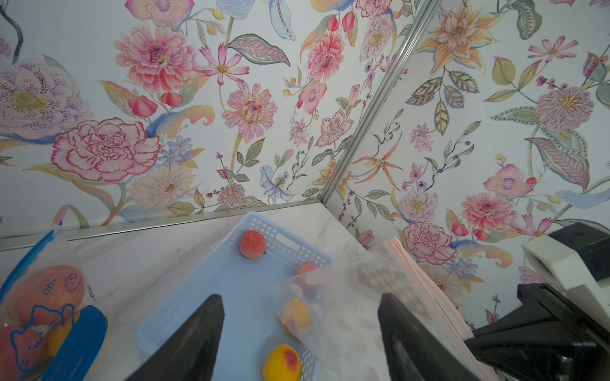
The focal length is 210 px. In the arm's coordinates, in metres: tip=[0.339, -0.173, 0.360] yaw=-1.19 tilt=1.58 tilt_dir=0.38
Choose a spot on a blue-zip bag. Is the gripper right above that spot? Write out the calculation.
Blue-zip bag: pixel (49, 297)
Where the gripper would land: below the image
Error right in the image ≈ -0.223 m
Error up in the image ≈ 0.113 m
Image right, in the arm's axes = (cos(yaw), sin(yaw)) = (cos(-1.19), sin(-1.19)) = (0.372, -0.928)
Image up, in the arm's axes = (-sin(yaw), cos(yaw)) = (0.928, 0.372)
Move = error right × image right + error up × image up = -0.223 × (0.372, -0.928) + 0.113 × (0.928, 0.372) = (0.022, 0.249) m
New position = tip + move = (0.339, -0.173) + (0.022, 0.249) = (0.361, 0.076) m
Distance to move = √(0.022² + 0.249²) = 0.250 m
Lined up (within 0.02 m)? 0.250 ≥ 0.02, so no
